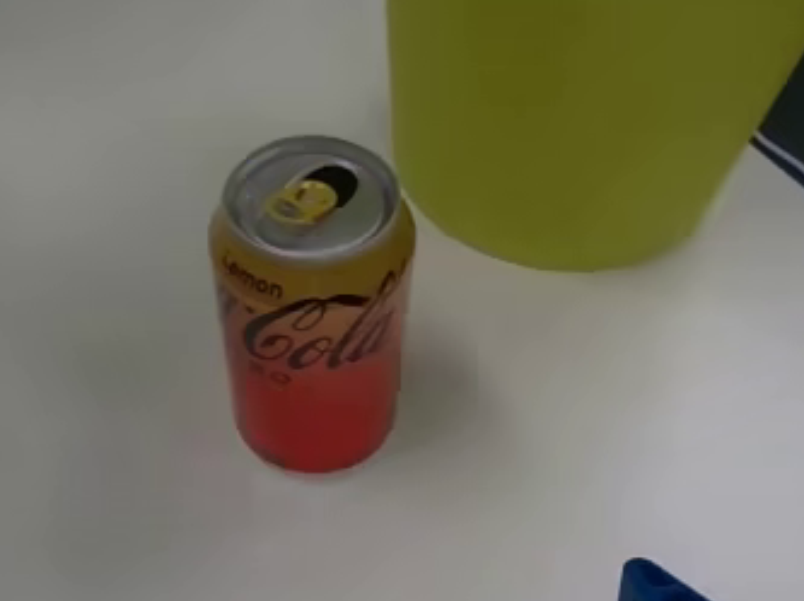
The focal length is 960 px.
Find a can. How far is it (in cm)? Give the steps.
Position in the image: (312, 302)
Opposite edges: (216, 294), (403, 314)
Size in pixels = sqrt((403 - 216)^2 + (314 - 294)^2) = 188 px
Real size ≈ 6.0 cm
Distance from the camera = focal length * real size / size in pixels = 960 * 6.0 / 188 = 30.6 cm
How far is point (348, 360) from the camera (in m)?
0.307
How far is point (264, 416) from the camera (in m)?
0.341
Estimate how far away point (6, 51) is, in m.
0.550
